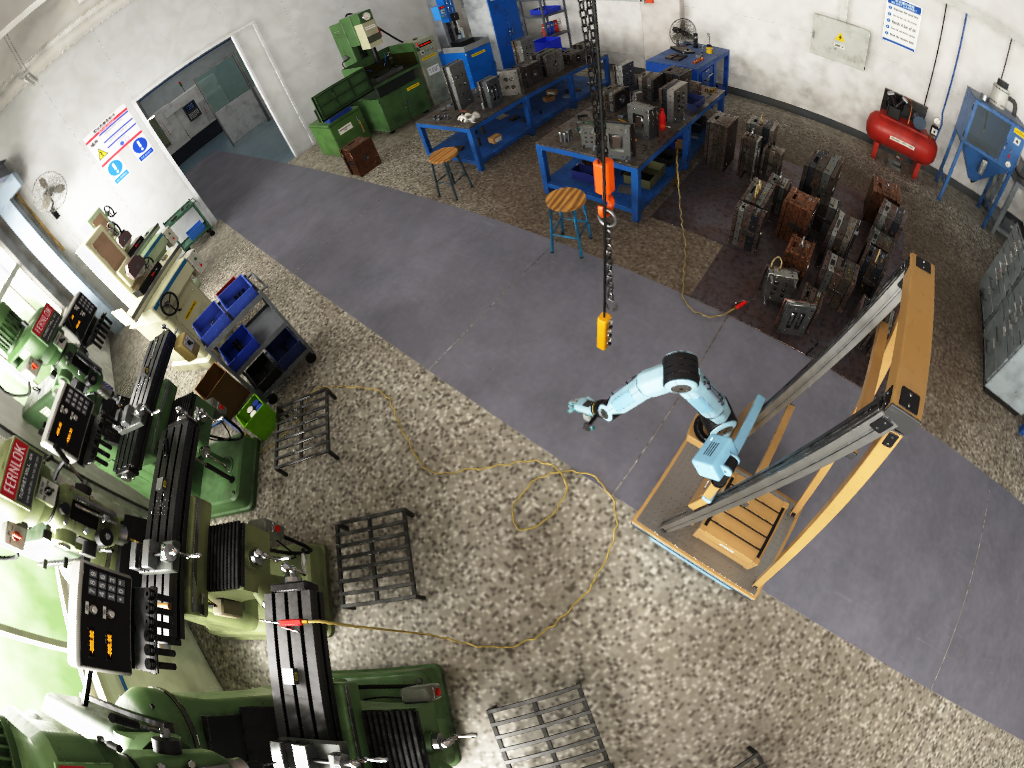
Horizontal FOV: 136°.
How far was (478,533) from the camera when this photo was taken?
227.8cm

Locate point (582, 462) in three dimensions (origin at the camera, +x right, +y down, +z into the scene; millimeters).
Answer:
(398, 443, 2379)

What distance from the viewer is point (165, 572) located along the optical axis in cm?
121.0

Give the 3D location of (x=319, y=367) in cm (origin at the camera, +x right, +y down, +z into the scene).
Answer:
(-153.4, -13.1, 319.4)

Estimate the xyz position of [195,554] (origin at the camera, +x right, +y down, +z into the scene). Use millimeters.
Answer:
(-1212, 653, 1244)

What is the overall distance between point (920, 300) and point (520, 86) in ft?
15.48

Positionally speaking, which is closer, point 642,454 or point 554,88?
point 642,454

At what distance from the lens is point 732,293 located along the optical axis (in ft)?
9.12

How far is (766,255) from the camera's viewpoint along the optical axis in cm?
290.8

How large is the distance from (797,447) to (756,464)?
0.992 feet

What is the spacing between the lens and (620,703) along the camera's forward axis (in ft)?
5.42

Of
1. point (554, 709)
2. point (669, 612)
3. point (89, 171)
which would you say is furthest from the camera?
point (89, 171)

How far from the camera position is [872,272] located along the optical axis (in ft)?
7.64

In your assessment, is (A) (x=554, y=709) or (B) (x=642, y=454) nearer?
(A) (x=554, y=709)

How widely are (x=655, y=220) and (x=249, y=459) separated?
375.9cm

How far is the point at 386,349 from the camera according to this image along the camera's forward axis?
3.13m

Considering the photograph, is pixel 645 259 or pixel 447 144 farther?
pixel 447 144

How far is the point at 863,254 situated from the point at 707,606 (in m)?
2.70

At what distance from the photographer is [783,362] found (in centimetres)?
242.0

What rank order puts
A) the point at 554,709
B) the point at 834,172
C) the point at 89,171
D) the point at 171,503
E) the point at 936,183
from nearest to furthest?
the point at 171,503, the point at 554,709, the point at 834,172, the point at 936,183, the point at 89,171

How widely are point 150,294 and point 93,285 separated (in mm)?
3503

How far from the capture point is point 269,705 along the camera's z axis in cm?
119.9

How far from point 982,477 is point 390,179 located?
20.866 ft
